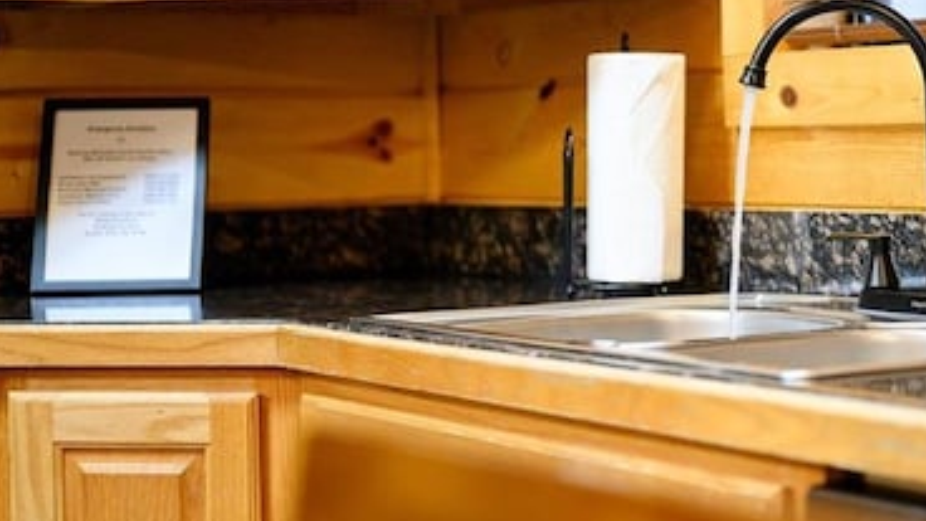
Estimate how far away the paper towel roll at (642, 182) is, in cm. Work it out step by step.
Edges: (635, 51), (635, 285)
True size ≈ 27.9 cm
Apparent size = 285 − 51 = 234 px
Focal length ≈ 2290 px
Depth = focal length × true size ÷ apparent size = 2290 × 27.9 ÷ 234 = 273.0 cm
